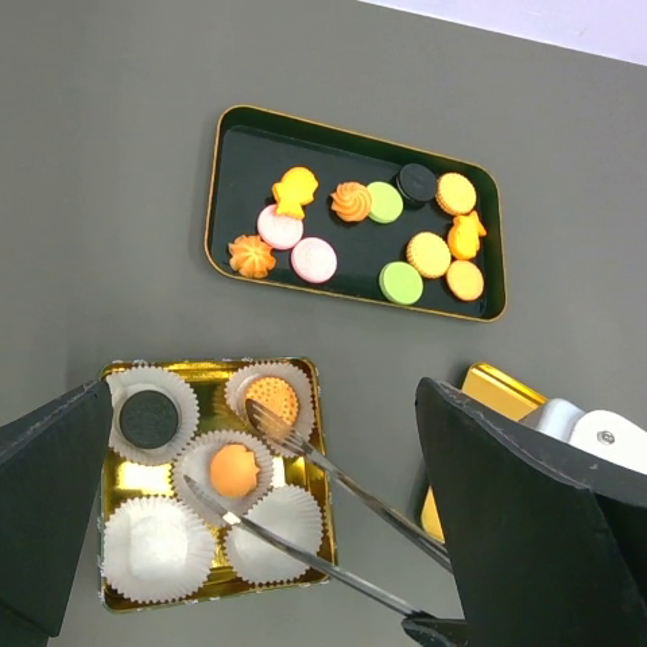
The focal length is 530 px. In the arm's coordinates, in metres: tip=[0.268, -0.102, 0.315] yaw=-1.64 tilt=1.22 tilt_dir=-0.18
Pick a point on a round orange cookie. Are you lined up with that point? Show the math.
Round orange cookie: pixel (235, 469)
Spot straight below the gripper: (159, 462)
Offset right in the picture ≈ 0.057 m
Offset up in the picture ≈ -0.004 m
Picture right, in the arm's axes = (cos(yaw), sin(yaw)) = (cos(-1.64), sin(-1.64)) = (-0.069, -0.998)
Picture up, in the arm's axes = (-sin(yaw), cos(yaw)) = (0.998, -0.069)
Move = offset right × picture right + offset up × picture up = 0.057 × (-0.069, -0.998) + (-0.004) × (0.998, -0.069) = (-0.008, -0.057) m
Goal = tip + move = (0.268, -0.102) + (-0.008, -0.057) = (0.260, -0.159) m
Distance to move = √((-0.008)² + (-0.057)²) = 0.058 m
Lined up (within 0.02 m)? 0.058 ≥ 0.02, so no
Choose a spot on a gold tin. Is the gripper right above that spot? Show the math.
Gold tin: pixel (138, 475)
Spot straight below the gripper: (159, 462)
Offset right in the picture ≈ -0.015 m
Offset up in the picture ≈ -0.009 m
Picture right, in the arm's axes = (cos(yaw), sin(yaw)) = (cos(-1.64), sin(-1.64)) = (-0.069, -0.998)
Picture up, in the arm's axes = (-sin(yaw), cos(yaw)) = (0.998, -0.069)
Move = offset right × picture right + offset up × picture up = -0.015 × (-0.069, -0.998) + (-0.009) × (0.998, -0.069) = (-0.008, 0.016) m
Goal = tip + move = (0.268, -0.102) + (-0.008, 0.016) = (0.260, -0.086) m
Distance to move = √((-0.008)² + 0.016²) = 0.018 m
Lined up (within 0.02 m)? 0.018 < 0.02, so yes
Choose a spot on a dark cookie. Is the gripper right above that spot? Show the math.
Dark cookie: pixel (146, 419)
Spot straight below the gripper: (159, 462)
Offset right in the picture ≈ -0.012 m
Offset up in the picture ≈ 0.032 m
Picture right, in the arm's axes = (cos(yaw), sin(yaw)) = (cos(-1.64), sin(-1.64)) = (-0.069, -0.998)
Picture up, in the arm's axes = (-sin(yaw), cos(yaw)) = (0.998, -0.069)
Move = offset right × picture right + offset up × picture up = -0.012 × (-0.069, -0.998) + 0.032 × (0.998, -0.069) = (0.033, 0.010) m
Goal = tip + move = (0.268, -0.102) + (0.033, 0.010) = (0.301, -0.092) m
Distance to move = √(0.033² + 0.010²) = 0.034 m
Lined up (within 0.02 m)? 0.034 ≥ 0.02, so no
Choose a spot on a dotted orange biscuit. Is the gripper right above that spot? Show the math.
Dotted orange biscuit: pixel (275, 399)
Spot straight below the gripper: (159, 462)
Offset right in the picture ≈ 0.092 m
Offset up in the picture ≈ 0.055 m
Picture right, in the arm's axes = (cos(yaw), sin(yaw)) = (cos(-1.64), sin(-1.64)) = (-0.069, -0.998)
Picture up, in the arm's axes = (-sin(yaw), cos(yaw)) = (0.998, -0.069)
Move = offset right × picture right + offset up × picture up = 0.092 × (-0.069, -0.998) + 0.055 × (0.998, -0.069) = (0.049, -0.096) m
Goal = tip + move = (0.268, -0.102) + (0.049, -0.096) = (0.317, -0.198) m
Distance to move = √(0.049² + (-0.096)²) = 0.108 m
Lined up (within 0.02 m)? 0.108 ≥ 0.02, so no
